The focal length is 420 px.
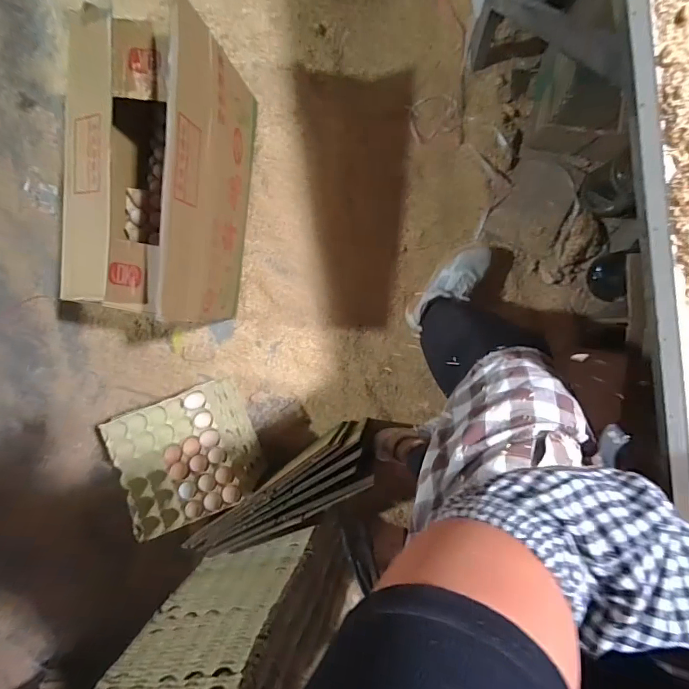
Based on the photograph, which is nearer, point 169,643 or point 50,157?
point 169,643

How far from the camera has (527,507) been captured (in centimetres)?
22.8

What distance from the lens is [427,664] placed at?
5.56 inches

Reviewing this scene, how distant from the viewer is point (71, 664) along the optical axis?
143.2cm

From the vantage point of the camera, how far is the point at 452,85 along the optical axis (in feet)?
3.786

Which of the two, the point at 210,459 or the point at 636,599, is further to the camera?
the point at 210,459

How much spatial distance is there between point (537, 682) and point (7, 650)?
197.6 centimetres

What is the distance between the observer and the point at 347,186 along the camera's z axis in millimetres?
1204

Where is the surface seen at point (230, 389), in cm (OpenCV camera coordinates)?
(-31.8, 12.4, 117.3)

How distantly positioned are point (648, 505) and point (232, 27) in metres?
1.522

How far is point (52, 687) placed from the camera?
1.252 m

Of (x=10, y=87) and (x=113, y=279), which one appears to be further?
(x=10, y=87)

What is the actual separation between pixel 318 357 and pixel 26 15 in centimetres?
143.8

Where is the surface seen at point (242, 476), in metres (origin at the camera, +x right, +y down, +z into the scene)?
(-0.252, 0.324, 1.035)

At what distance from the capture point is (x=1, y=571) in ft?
4.346

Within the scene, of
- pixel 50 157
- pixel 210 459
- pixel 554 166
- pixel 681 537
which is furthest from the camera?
pixel 50 157

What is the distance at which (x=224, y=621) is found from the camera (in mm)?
800

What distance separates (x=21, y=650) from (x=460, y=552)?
191.1 cm

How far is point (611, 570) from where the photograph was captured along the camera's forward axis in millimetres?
211

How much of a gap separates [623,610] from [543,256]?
43.05 inches

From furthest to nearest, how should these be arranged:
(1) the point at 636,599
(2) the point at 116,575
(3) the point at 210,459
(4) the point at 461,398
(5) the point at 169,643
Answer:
(2) the point at 116,575 > (3) the point at 210,459 > (5) the point at 169,643 > (4) the point at 461,398 > (1) the point at 636,599

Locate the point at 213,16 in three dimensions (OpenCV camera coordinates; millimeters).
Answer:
(-390, -972, 1246)

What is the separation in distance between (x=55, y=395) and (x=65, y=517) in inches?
16.02
